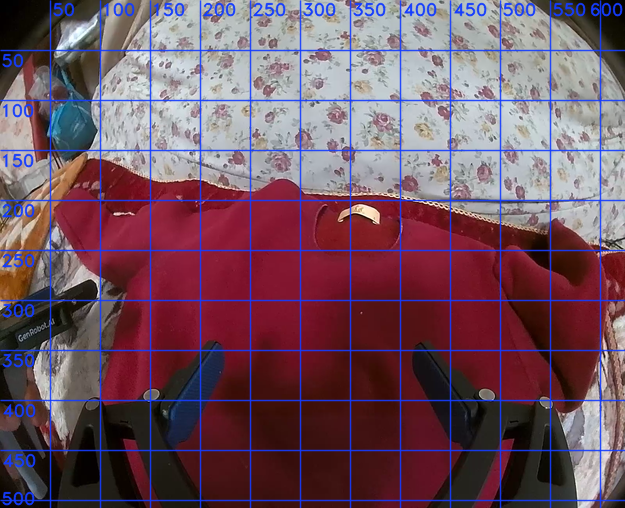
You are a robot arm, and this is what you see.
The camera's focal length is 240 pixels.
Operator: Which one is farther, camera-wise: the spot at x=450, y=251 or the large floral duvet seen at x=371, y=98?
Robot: the large floral duvet seen at x=371, y=98
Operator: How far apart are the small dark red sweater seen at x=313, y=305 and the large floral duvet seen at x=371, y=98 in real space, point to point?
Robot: 0.283m
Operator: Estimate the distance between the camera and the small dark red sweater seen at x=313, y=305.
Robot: 0.178m
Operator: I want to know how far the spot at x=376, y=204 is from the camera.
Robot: 0.296m
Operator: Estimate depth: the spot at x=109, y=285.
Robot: 0.209m
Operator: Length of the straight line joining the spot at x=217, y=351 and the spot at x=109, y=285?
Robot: 0.226m
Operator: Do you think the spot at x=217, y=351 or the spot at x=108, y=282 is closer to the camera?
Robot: the spot at x=217, y=351
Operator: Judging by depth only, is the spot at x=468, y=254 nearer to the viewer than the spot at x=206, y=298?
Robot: no
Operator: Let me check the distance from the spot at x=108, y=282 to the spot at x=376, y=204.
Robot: 0.354m
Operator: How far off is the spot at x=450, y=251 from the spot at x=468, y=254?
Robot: 0.021m
